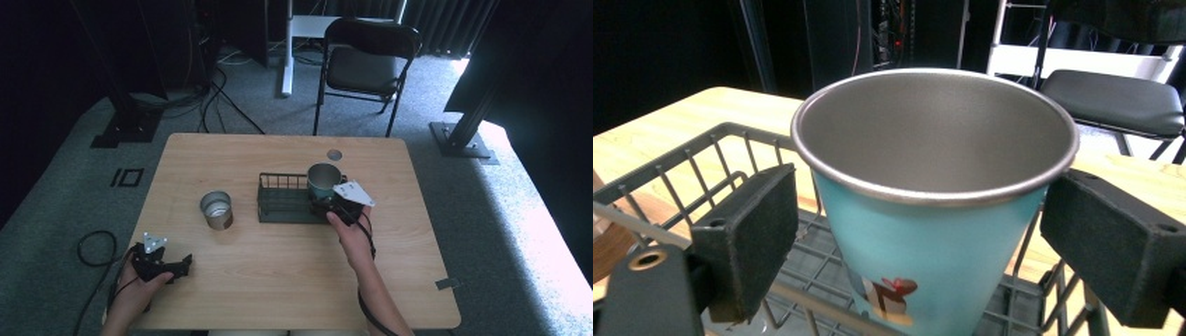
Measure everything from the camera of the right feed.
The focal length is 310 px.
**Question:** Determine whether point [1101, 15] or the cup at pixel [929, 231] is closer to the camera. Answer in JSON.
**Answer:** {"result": "cup at pixel [929, 231]"}

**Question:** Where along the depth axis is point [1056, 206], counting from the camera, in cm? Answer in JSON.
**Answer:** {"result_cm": 8.4}

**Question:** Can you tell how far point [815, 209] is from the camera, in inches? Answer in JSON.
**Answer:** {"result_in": 11.4}

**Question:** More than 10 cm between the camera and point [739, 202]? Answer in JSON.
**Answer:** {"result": false}

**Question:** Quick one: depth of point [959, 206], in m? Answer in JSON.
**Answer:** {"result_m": 0.066}

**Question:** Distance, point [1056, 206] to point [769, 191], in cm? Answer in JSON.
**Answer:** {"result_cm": 7.7}

